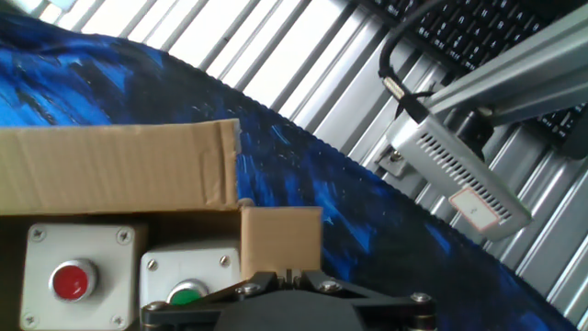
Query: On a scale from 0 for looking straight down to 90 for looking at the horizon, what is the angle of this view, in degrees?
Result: 5°.
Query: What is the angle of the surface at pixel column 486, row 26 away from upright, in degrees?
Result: 90°.
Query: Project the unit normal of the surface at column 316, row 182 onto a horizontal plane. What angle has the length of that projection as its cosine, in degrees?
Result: 89°.
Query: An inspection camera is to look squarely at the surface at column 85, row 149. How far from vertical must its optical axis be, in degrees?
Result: 30°.
